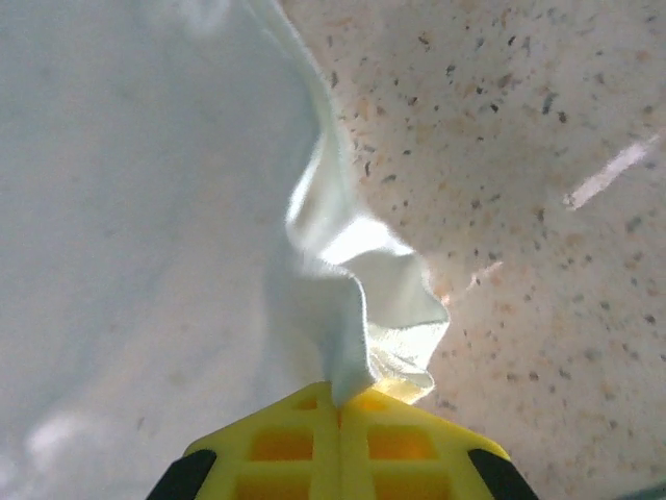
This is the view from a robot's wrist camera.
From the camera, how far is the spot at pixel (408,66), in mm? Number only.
86

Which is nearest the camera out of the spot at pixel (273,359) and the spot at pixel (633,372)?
spot at pixel (633,372)

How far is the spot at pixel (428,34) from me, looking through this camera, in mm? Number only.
83

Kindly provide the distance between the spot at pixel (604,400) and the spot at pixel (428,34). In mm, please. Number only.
106

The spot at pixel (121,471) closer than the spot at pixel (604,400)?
No.

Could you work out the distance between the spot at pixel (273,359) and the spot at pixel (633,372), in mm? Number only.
102

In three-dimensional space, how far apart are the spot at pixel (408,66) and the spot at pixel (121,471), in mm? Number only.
209

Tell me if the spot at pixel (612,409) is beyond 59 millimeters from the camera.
Yes.

